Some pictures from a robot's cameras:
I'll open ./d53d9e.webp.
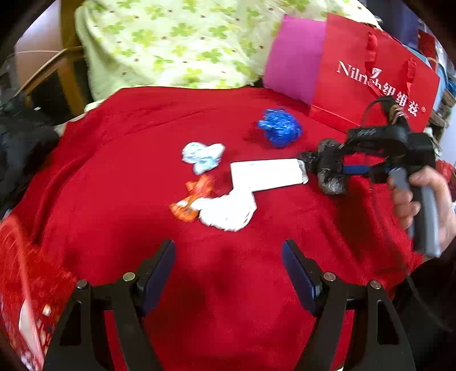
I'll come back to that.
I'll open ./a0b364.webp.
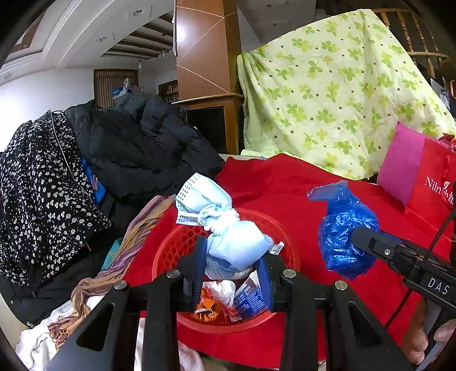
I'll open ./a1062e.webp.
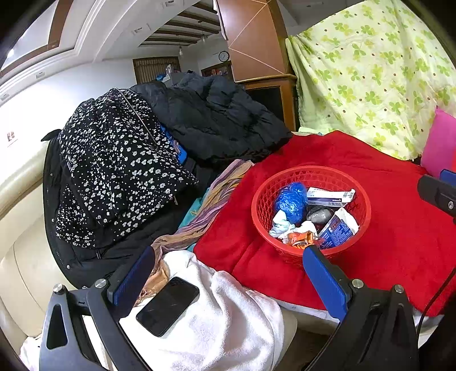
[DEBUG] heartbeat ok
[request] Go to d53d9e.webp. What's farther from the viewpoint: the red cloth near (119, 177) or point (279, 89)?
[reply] point (279, 89)
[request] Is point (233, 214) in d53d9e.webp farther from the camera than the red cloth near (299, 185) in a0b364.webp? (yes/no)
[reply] No.
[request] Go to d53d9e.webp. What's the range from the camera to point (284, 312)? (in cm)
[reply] 15.8
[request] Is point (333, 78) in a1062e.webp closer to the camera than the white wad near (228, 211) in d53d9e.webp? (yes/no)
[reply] No.
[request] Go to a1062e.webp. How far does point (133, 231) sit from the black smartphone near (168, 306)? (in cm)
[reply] 20.7
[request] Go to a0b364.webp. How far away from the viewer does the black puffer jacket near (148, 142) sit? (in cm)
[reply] 64.1
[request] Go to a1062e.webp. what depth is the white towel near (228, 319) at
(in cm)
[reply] 25.6
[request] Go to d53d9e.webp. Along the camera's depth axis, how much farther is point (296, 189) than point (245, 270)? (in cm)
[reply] 6.7
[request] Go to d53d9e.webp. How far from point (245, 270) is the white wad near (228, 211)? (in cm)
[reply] 7.4
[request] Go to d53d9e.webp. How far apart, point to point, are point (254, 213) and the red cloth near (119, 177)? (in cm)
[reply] 27.5
